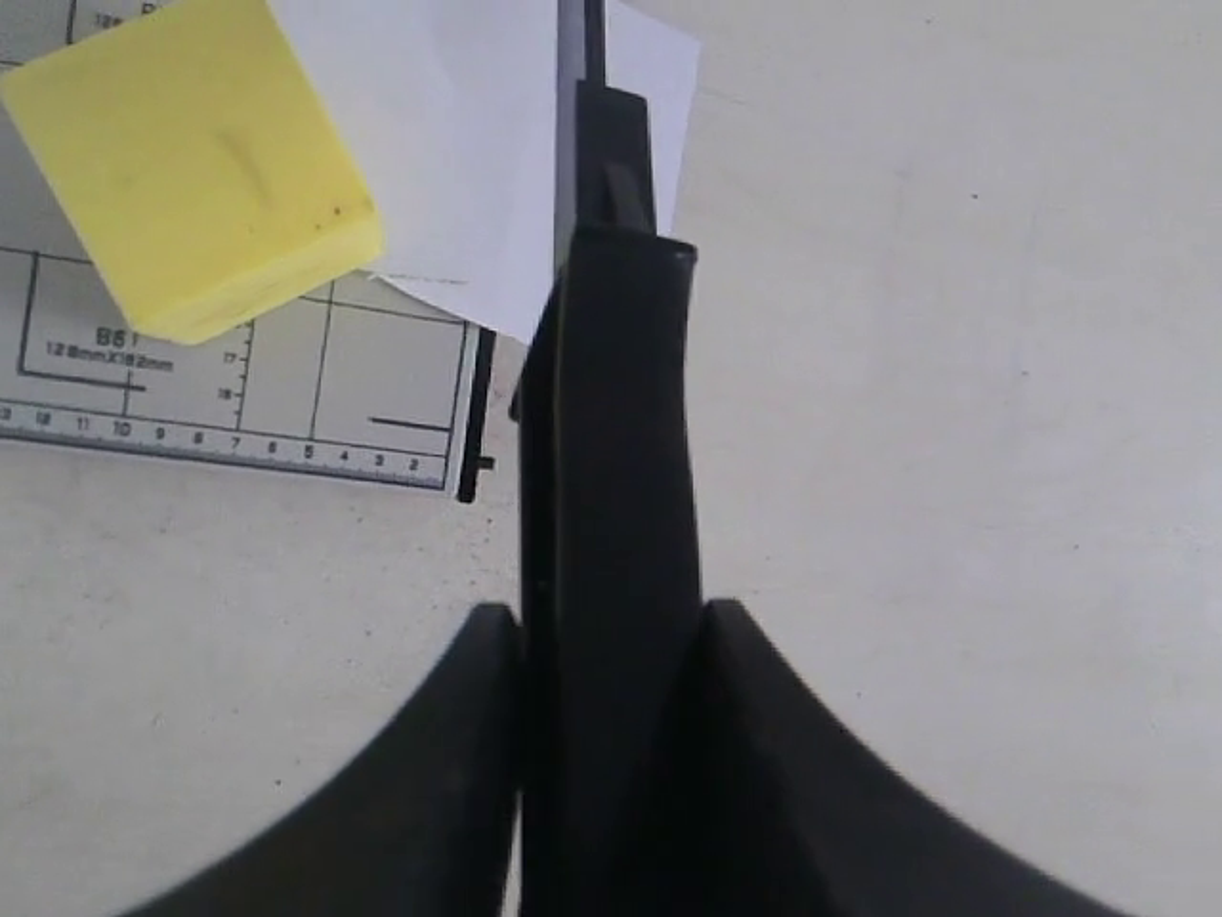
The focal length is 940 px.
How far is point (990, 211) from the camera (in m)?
0.361
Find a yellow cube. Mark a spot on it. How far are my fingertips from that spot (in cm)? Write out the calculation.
Where the fingertips would meet: pixel (604, 669), depth: about 12.0 cm
Yellow cube: pixel (180, 134), depth: about 21.2 cm
Forward = object depth - fingertip depth = 21.2 - 12.0 = 9.2 cm
Right of the fingertips: about -9.5 cm
Down from the fingertips: about -9.5 cm
Total distance = sqrt(forward^2 + right^2 + down^2) = sqrt(9.2^2 + (-9.5)^2 + (-9.5)^2) = 16.3 cm
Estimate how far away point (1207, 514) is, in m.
0.382
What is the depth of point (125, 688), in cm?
30.2
